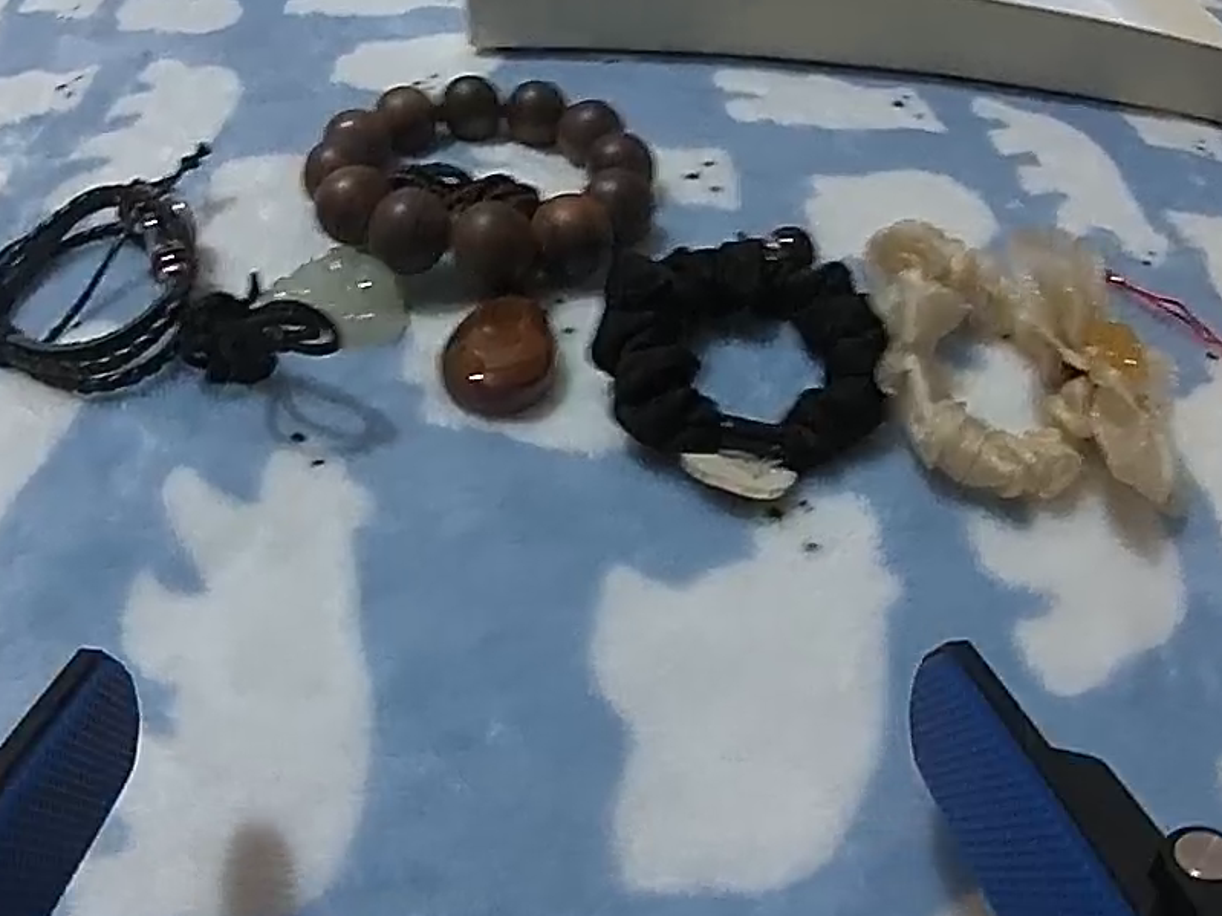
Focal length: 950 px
**Question:** Would someone who claims the empty white tray at (x=841, y=25) lies left of the image centre be mistaken?
**Answer:** yes

**Question:** After swapping the black scrunchie at (x=737, y=369) with the amber stone at (x=502, y=357), is the amber stone at (x=502, y=357) on the left or right side of the black scrunchie at (x=737, y=369), as seen by the camera?
**Answer:** right

**Question:** Should a planner that only sees the left half of the picture be able to grasp the empty white tray at (x=841, y=25)?
**Answer:** no

**Question:** If I tell you to grab whichever is farther left in the image, which do you take, the amber stone at (x=502, y=357) or the black scrunchie at (x=737, y=369)?
**Answer:** the amber stone

